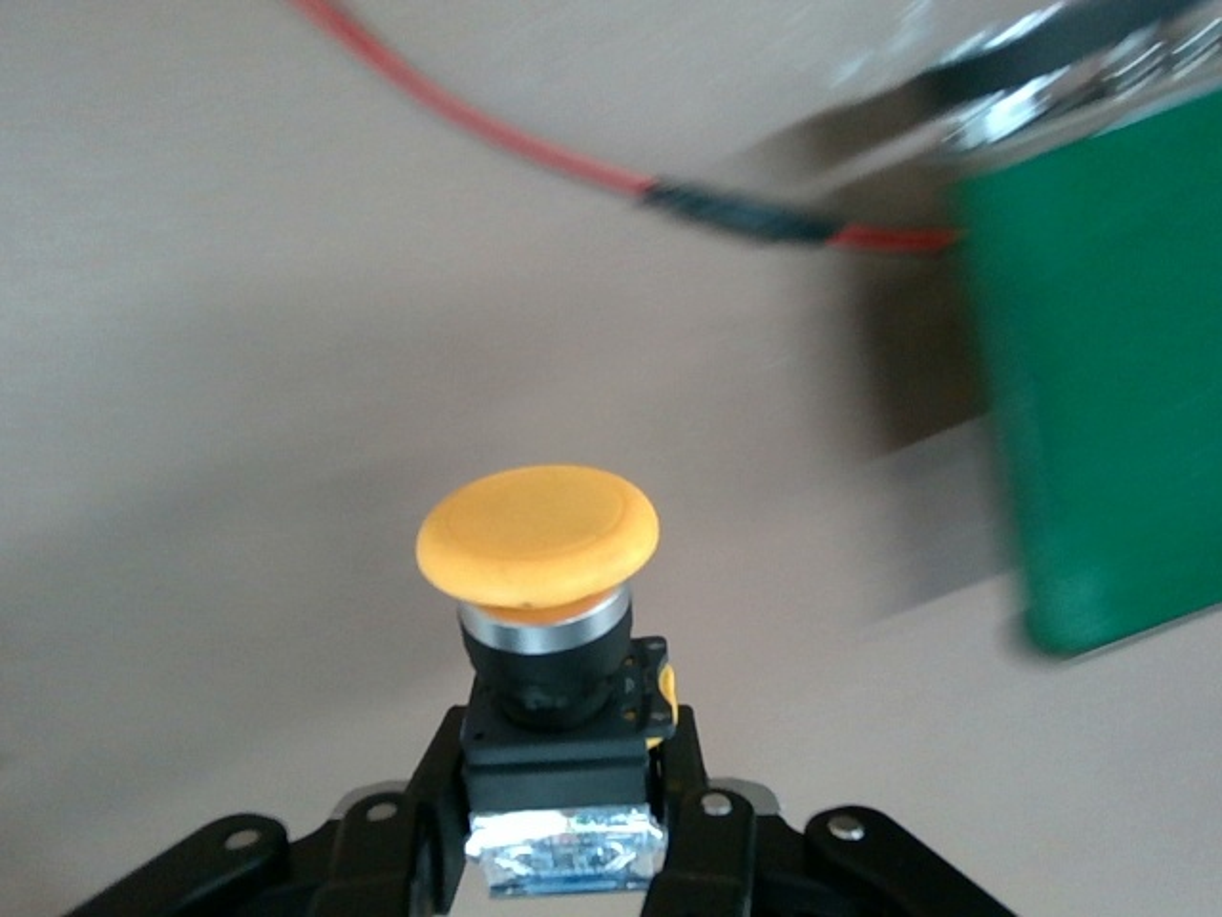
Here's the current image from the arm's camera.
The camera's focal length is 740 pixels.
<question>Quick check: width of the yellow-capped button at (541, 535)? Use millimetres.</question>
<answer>38 mm</answer>
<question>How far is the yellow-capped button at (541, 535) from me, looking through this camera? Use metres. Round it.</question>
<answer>0.12 m</answer>
